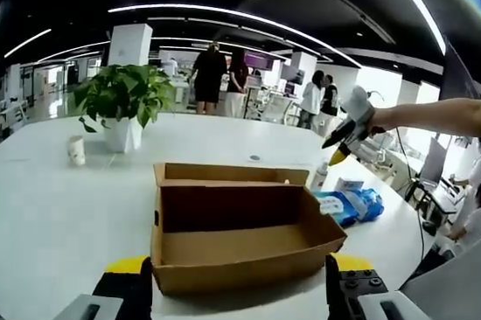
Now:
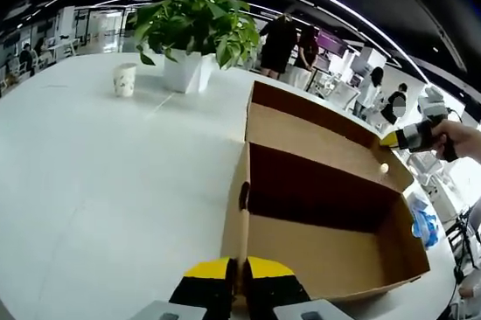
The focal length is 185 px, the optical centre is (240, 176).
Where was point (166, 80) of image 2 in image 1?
[108, 144]
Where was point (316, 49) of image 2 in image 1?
[246, 70]
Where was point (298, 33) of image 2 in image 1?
[229, 57]
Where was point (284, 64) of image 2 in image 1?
[216, 94]
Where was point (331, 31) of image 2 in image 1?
[260, 46]
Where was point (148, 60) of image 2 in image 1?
[90, 129]
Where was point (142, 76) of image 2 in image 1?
[89, 142]
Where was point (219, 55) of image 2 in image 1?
[139, 117]
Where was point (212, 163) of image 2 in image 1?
[149, 204]
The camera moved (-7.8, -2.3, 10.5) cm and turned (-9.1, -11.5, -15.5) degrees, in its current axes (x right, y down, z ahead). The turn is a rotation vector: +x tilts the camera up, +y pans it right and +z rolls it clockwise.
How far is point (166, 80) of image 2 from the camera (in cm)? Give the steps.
Same point in image 1: (108, 144)
Lens distortion: too large to triangulate
Depth ≈ 44.9 cm
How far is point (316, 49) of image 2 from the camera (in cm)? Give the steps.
Same point in image 1: (246, 70)
Lens distortion: too large to triangulate
Depth ≈ 216.6 cm
